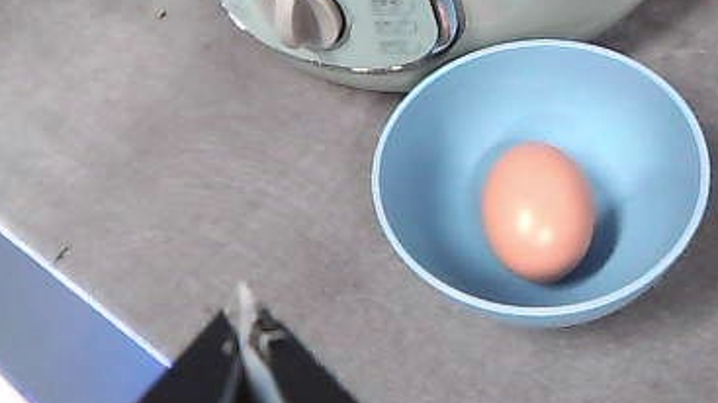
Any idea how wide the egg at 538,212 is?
The egg at 538,212 has a width of 4.2 centimetres.
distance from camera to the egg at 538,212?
The egg at 538,212 lies at roughly 34.1 centimetres from the camera.
